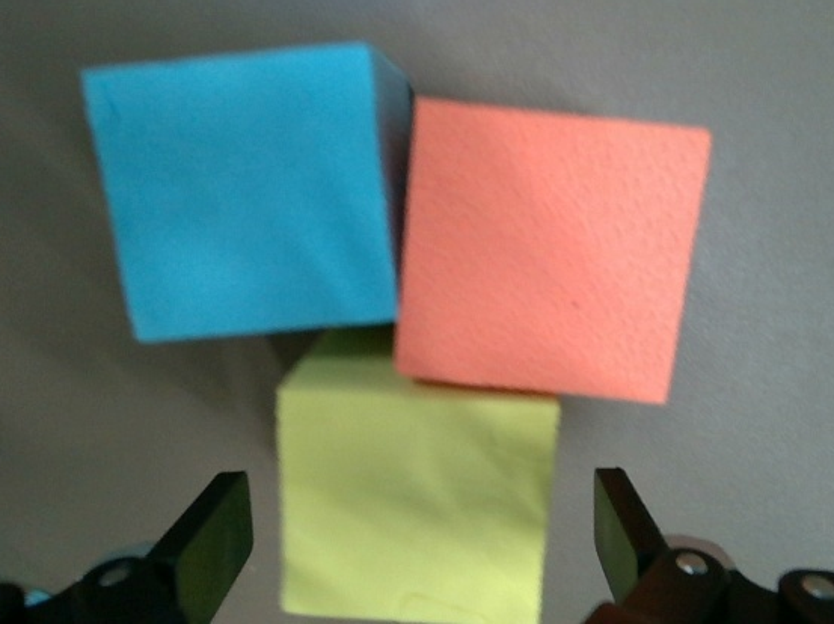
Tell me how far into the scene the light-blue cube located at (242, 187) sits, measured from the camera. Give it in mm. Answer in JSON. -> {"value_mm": 120}
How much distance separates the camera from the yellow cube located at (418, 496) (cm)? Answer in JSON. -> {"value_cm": 13.6}
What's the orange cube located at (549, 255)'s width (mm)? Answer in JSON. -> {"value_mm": 59}
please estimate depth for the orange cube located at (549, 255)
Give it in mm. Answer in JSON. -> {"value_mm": 120}
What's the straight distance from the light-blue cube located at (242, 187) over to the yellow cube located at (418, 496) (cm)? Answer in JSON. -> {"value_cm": 8.0}
